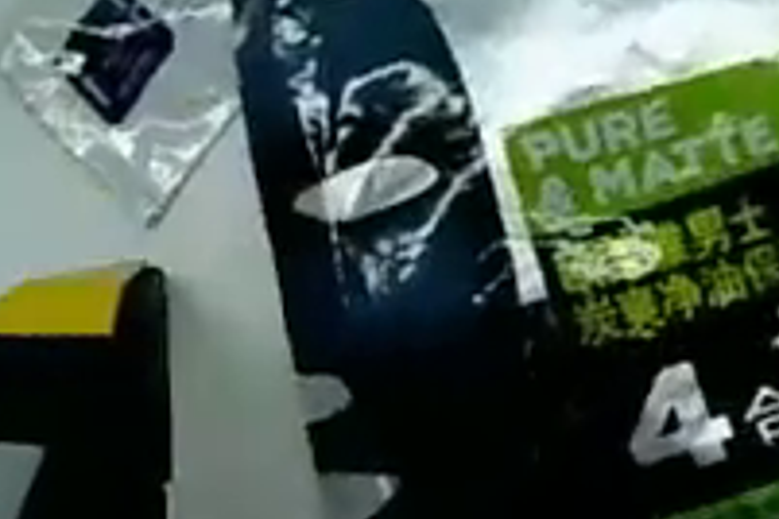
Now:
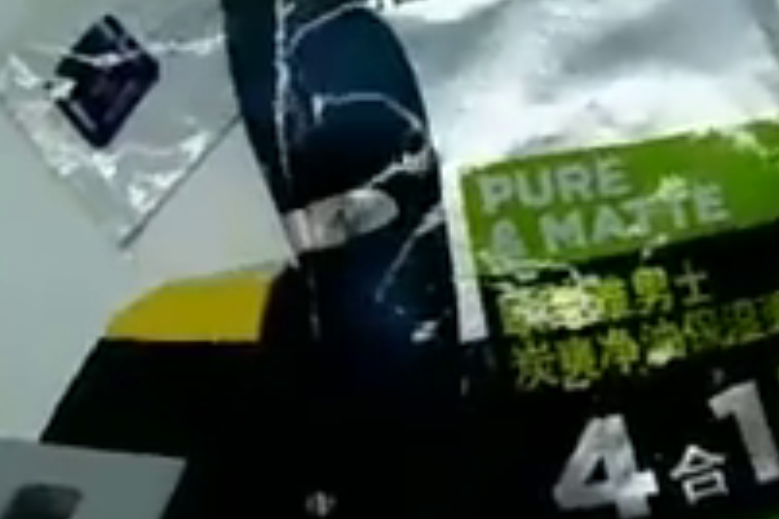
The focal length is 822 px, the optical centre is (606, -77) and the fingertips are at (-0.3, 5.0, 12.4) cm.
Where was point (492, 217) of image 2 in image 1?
[539, 175]
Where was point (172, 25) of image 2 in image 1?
out of view
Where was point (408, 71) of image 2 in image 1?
[438, 34]
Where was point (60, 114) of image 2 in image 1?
[71, 91]
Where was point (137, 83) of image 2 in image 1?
[152, 53]
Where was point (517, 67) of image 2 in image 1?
[549, 18]
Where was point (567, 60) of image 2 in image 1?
[599, 4]
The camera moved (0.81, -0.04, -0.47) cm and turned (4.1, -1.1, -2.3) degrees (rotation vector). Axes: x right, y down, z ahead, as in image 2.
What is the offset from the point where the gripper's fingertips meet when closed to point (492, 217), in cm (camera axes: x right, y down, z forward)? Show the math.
Same point in image 1: (539, 175)
Lens distortion: large, but it mostly cancels out here
Corrected for the turn = (539, 175) rotated by (-4.1, 1.1, 2.3) degrees = (542, 238)
Disparity in x = 542 − 492 = 50 px
Pixels from centre = 542 − 606 = -64 px
Depth = (focal length × move right − pixels from centre × move ahead) ÷ disparity = (822 × 0.81 − (-64) × (-0.47)) ÷ 50 = (665.82 − 30.08) ÷ 50 = 635.74 ÷ 50 = 12.7 cm
Right of the camera ≈ -1.9 cm
Down from the camera ≈ 4.8 cm
From the fingertips = (right, down, depth) − fingertips = (-1.9, 4.8, 12.7) − (-0.3, 5.0, 12.4) = (-1.6, -0.2, 0.3) cm
Between the fingers? yes
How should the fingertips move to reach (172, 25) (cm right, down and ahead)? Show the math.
Same point in image 1: out of view, so can't triangulate
Estimated depth ≈ 15.1 cm
Right of the camera ≈ -8.9 cm
Down from the camera ≈ 2.1 cm
From the fingertips = (right, down, depth) − fingertips = (-8.9, 2.1, 15.1) − (-0.3, 5.0, 12.4) = (-8.6, -2.9, 2.7) cm
Between the fingers? no
